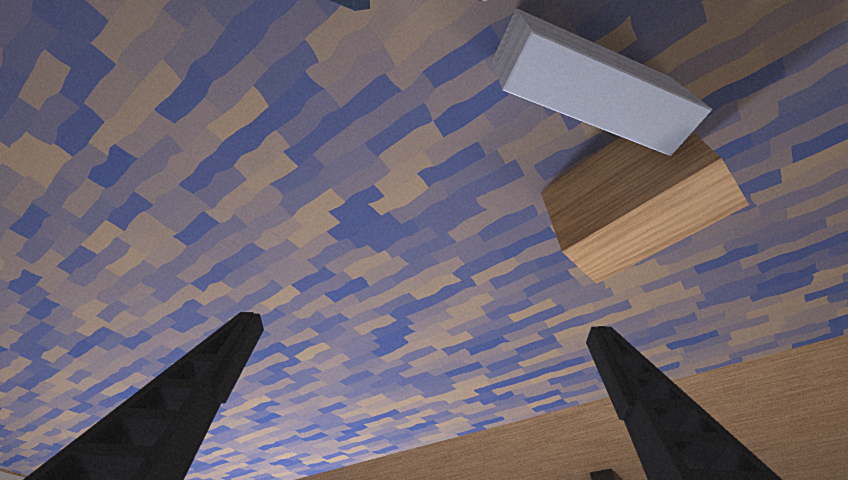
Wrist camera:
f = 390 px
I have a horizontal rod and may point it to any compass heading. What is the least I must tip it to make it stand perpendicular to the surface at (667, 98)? about 89°
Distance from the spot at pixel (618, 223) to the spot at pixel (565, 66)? about 4.2 inches
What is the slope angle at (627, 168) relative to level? about 90°
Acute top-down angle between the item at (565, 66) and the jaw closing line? about 19°
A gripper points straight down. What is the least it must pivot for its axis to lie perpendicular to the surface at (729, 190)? about 0°
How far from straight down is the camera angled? about 42°
